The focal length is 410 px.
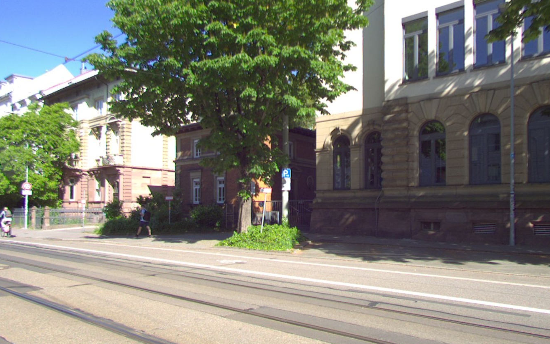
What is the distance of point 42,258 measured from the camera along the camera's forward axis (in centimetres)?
1254

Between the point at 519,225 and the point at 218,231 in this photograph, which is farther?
the point at 218,231

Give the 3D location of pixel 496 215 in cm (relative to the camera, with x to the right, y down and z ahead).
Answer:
(892, 171, 1597)

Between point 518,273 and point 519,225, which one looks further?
point 519,225

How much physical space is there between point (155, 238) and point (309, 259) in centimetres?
1185

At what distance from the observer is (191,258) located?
13086 millimetres

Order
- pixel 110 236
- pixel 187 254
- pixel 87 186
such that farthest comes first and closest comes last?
1. pixel 87 186
2. pixel 110 236
3. pixel 187 254

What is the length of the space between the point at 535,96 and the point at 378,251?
8.53m

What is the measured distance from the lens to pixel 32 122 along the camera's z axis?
33054mm

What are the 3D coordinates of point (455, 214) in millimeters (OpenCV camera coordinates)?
(7729, 1737, 17084)

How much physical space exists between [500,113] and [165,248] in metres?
14.8

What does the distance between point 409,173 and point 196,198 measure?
54.6ft

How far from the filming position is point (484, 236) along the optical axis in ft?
53.0

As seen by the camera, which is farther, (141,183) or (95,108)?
(95,108)

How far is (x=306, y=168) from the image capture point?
32.0m

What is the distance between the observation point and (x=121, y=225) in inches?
948

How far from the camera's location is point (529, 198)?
15.3 m

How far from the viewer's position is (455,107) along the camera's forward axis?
17541mm

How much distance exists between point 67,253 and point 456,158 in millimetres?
15596

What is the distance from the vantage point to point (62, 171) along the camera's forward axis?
127 ft

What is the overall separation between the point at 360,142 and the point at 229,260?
11.5 meters

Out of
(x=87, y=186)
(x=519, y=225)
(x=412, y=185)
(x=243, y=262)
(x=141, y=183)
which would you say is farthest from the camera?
(x=87, y=186)

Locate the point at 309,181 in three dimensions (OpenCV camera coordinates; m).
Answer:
(2.75, 0.71, 32.41)
